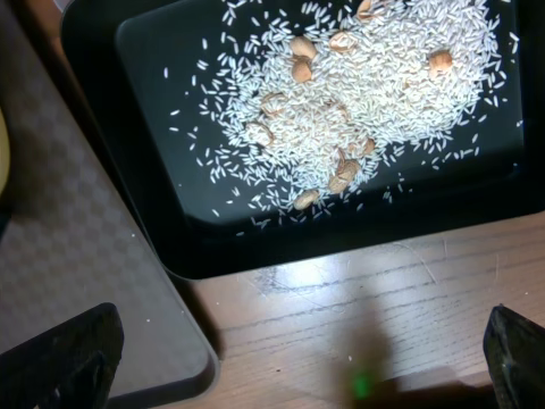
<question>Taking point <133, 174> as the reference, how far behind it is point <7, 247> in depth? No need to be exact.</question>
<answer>around 0.08 meters</answer>
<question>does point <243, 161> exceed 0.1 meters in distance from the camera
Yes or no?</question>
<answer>yes</answer>
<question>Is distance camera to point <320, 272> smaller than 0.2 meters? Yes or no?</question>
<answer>no</answer>
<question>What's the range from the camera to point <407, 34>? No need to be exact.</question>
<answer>around 0.22 meters</answer>
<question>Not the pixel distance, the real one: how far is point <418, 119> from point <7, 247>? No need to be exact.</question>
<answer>around 0.35 meters</answer>
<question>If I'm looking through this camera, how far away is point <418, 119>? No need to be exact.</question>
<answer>around 0.24 meters</answer>
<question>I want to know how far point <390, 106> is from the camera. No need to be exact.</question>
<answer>around 0.24 meters</answer>
